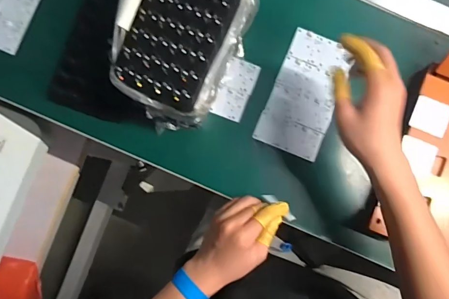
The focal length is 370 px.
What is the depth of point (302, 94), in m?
0.544
